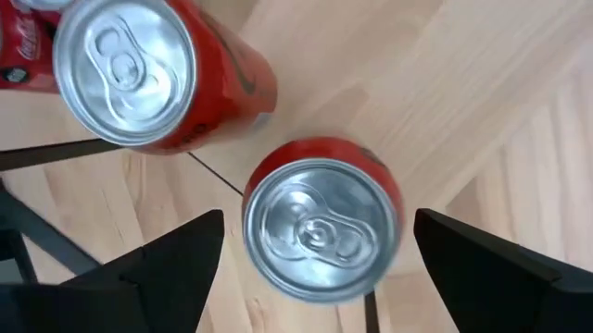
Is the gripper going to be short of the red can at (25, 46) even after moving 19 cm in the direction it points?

no

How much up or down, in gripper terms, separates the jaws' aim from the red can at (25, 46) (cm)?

6.1 cm up

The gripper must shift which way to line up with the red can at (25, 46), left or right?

left

